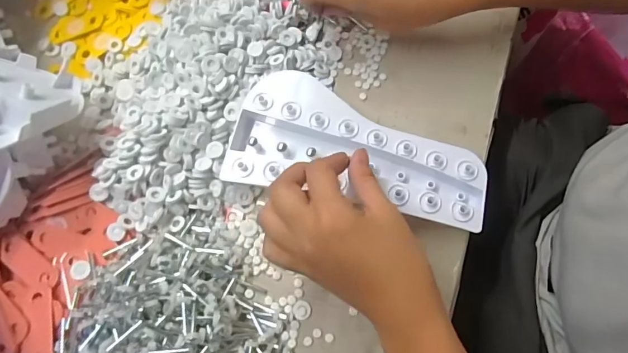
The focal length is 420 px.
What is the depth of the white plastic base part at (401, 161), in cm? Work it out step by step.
Edge pixels: (235, 121), (486, 173)
Real span: about 23.3 cm
Span in the image = sqrt((486 - 235)^2 + (173 - 121)^2) = 256 px
Depth = focal length * real span / span in the image = 420 * 23.3 / 256 = 38.2 cm
